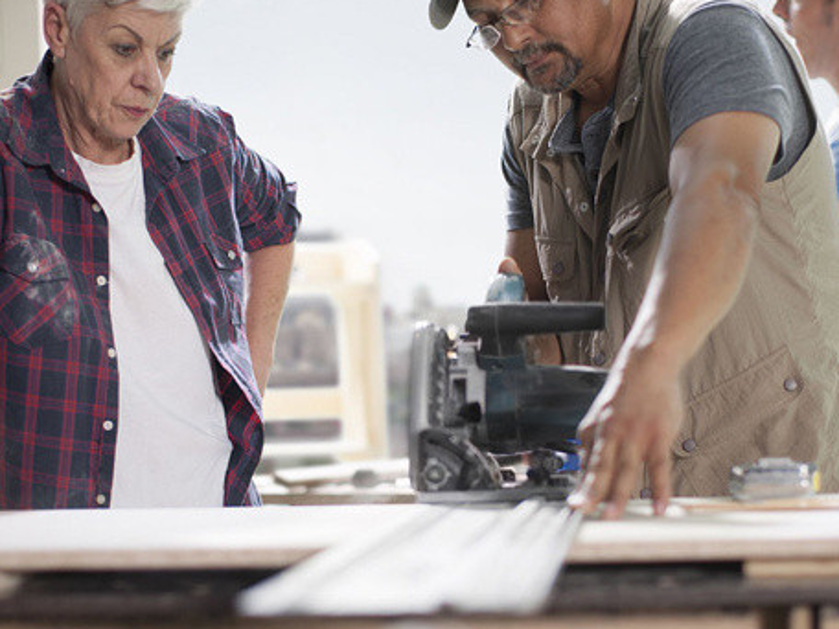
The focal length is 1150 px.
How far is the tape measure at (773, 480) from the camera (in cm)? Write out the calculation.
Endpoints: (727, 483), (819, 476)
True size ≈ 11.4 cm
Size in the image = √((819 − 727)² + (483 − 476)²) = 92 px
Depth = focal length × true size / size in the image = 1150 × 11.4 / 92 = 142.5 cm
